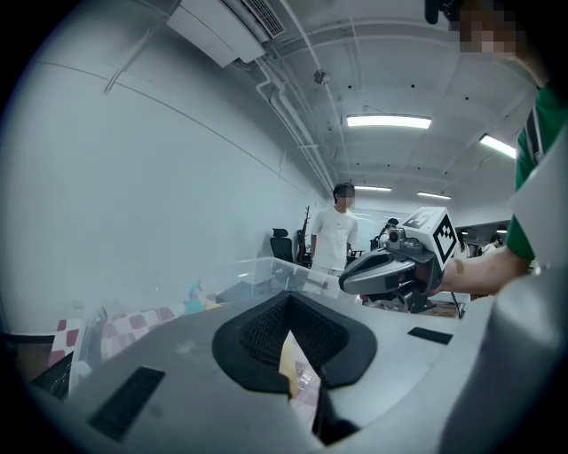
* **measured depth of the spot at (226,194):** 156.0 centimeters.
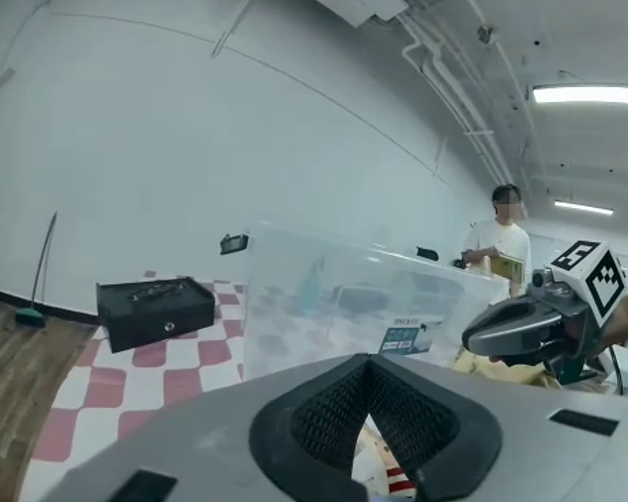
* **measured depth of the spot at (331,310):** 27.1 centimeters.
